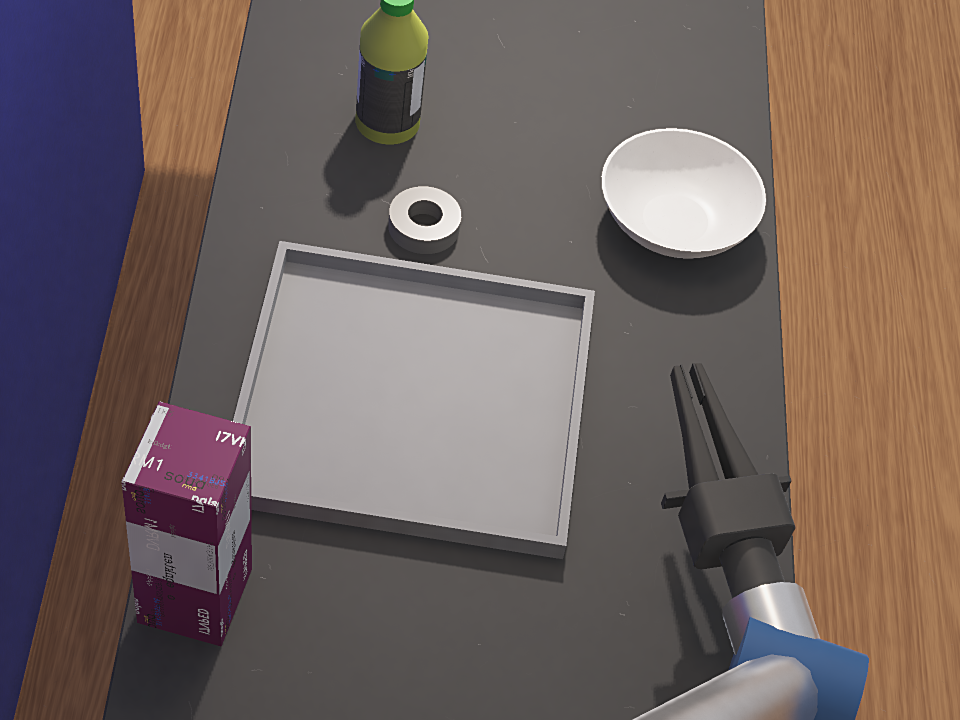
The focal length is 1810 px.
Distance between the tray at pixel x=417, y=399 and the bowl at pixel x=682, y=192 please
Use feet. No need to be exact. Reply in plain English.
The vector from the tray at pixel x=417, y=399 to the bowl at pixel x=682, y=192 has a length of 1 ft.
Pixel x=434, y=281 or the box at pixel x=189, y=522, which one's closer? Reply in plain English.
Out of the box at pixel x=189, y=522 and pixel x=434, y=281, closest to the camera is the box at pixel x=189, y=522.
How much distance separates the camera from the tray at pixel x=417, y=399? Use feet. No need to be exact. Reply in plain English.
Measured from the camera, the tray at pixel x=417, y=399 is 5 ft away.
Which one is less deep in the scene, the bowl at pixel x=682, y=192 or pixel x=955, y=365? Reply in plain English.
Looking at the bowl at pixel x=682, y=192 and pixel x=955, y=365, what sits nearer the lens is the bowl at pixel x=682, y=192.
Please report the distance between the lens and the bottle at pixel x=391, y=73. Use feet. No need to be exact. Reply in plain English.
The z-distance from the camera to the bottle at pixel x=391, y=73 is 5 ft.
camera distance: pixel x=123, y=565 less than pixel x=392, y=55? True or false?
False
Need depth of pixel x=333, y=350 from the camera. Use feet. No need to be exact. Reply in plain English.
By my estimate, pixel x=333, y=350 is 5 ft from the camera.
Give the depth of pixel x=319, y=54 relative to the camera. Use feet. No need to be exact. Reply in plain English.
The depth of pixel x=319, y=54 is 6 ft.
